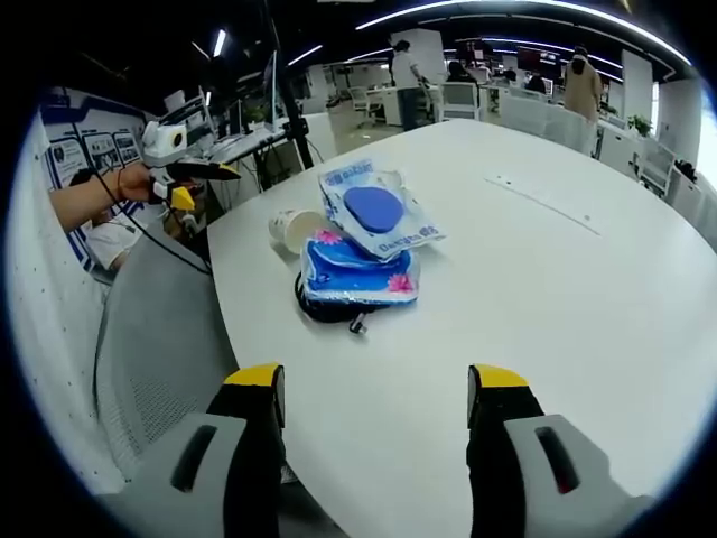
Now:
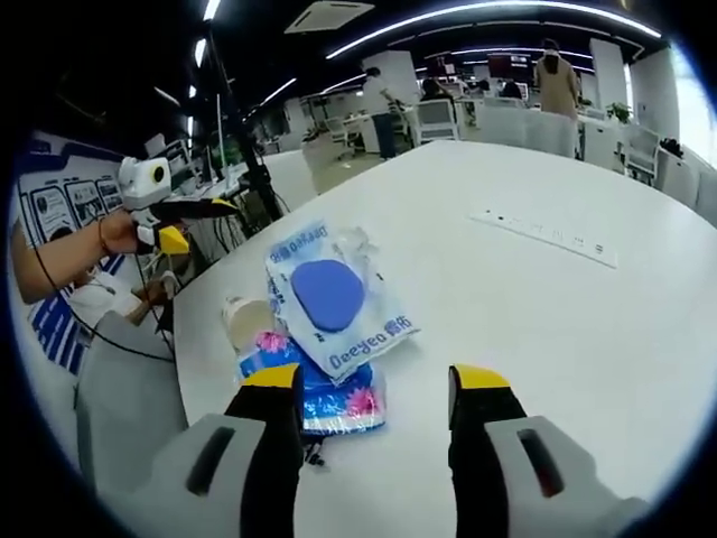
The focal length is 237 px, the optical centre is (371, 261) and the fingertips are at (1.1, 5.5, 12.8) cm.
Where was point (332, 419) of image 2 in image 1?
[375, 293]
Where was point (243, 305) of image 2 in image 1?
[300, 214]
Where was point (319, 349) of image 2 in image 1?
[370, 240]
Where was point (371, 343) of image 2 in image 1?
[410, 238]
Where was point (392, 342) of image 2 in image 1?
[426, 240]
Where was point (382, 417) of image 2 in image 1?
[414, 295]
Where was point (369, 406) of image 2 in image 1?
[404, 287]
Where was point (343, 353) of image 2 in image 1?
[389, 243]
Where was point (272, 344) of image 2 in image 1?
[329, 239]
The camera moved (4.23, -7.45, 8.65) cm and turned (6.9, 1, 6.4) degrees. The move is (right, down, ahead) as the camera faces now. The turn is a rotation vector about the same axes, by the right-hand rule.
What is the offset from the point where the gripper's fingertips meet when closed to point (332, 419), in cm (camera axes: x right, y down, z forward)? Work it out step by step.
Match in image 1: (375, 293)
Lens distortion: too large to triangulate
Depth by eye ≈ 17.5 cm
Right of the camera ≈ -3.5 cm
Down from the camera ≈ 14.2 cm
From the fingertips = (right, down, depth) - fingertips = (-3.5, 14.2, 17.5) - (1.1, 5.5, 12.8) = (-4.6, 8.7, 4.7) cm
Between the fingers? no
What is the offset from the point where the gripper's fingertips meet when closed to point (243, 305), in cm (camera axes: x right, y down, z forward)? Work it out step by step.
Match in image 1: (300, 214)
Lens distortion: too large to triangulate
Depth by eye ≈ 26.3 cm
Right of the camera ≈ -16.1 cm
Down from the camera ≈ 5.5 cm
From the fingertips = (right, down, depth) - fingertips = (-16.1, 5.5, 26.3) - (1.1, 5.5, 12.8) = (-17.2, 0.0, 13.5) cm
Between the fingers? no
